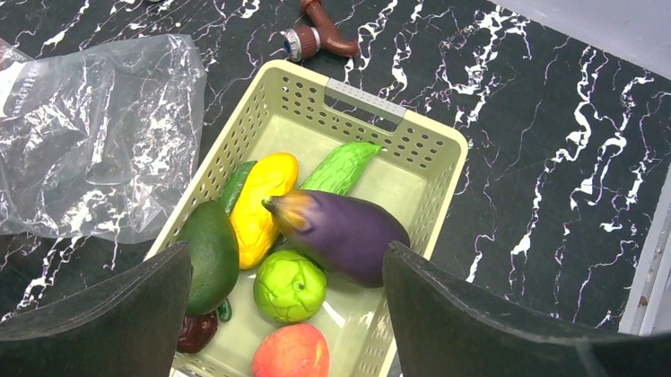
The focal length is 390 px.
Turn the image a quarter turn counterclockwise. Which of the wrinkled green round fruit located at (x=291, y=282) or the bumpy green cucumber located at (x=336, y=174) would then be further right?
A. the wrinkled green round fruit B. the bumpy green cucumber

A

Starting a slow upward pan at the bottom of the picture, which would a viewer see before the other: the handle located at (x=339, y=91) or the wrinkled green round fruit located at (x=291, y=282)?
A. the wrinkled green round fruit B. the handle

A

